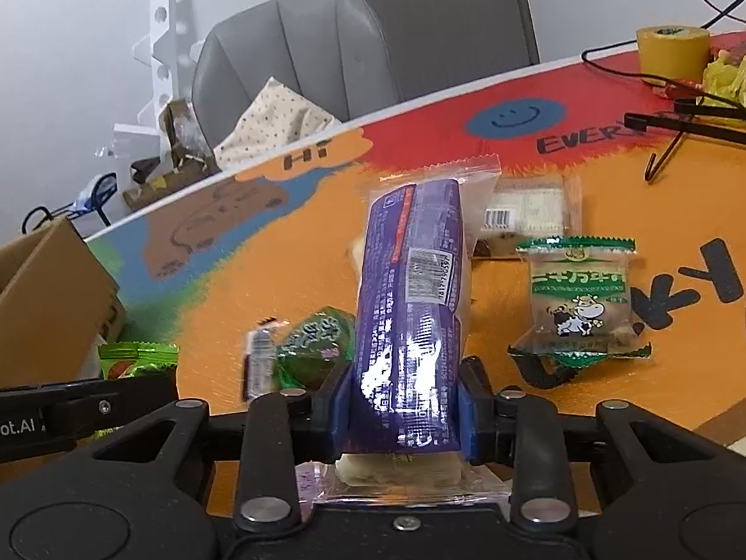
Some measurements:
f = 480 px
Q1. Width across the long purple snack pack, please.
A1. 3.0cm

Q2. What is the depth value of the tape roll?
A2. 38.5cm

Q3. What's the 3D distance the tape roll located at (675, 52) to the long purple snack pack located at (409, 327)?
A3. 42.4cm

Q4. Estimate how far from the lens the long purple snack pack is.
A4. 13.5cm

